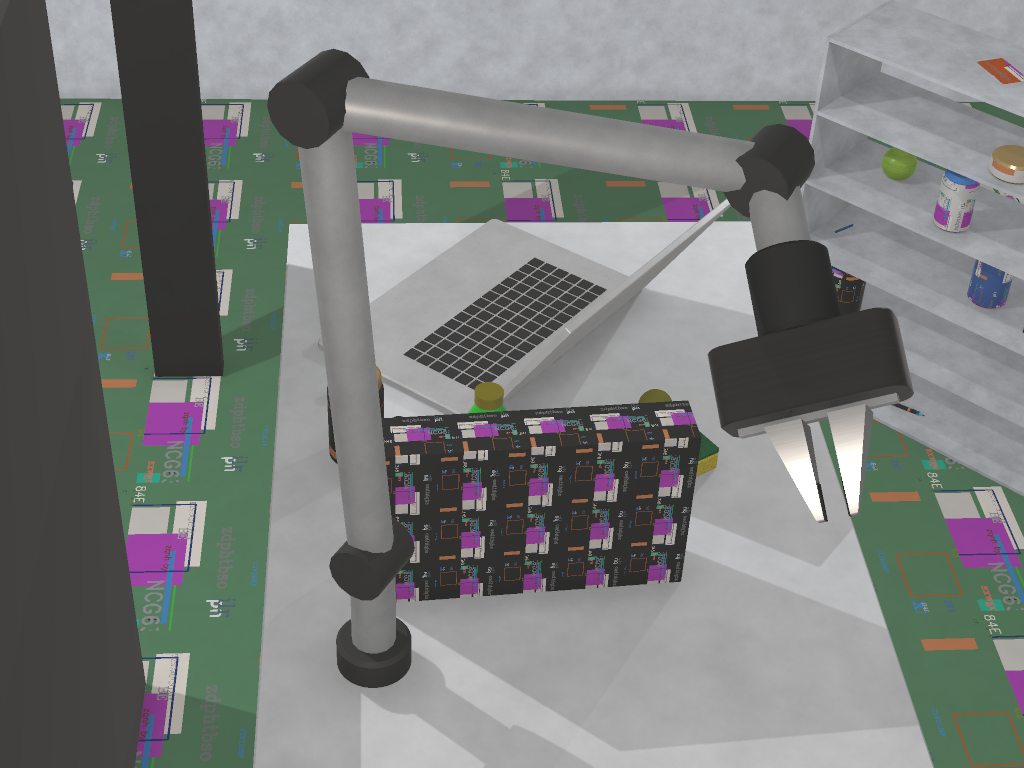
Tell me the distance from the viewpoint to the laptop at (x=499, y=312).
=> about 2.02 m
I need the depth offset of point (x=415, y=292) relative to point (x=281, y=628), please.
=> about 0.43 m
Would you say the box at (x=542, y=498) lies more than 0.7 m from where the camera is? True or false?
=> true
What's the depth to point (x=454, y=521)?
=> about 1.59 m
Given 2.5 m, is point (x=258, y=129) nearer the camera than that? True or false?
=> false
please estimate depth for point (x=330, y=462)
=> about 1.81 m
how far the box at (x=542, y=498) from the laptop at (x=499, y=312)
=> about 0.48 m
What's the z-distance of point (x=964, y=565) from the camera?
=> about 3.02 m
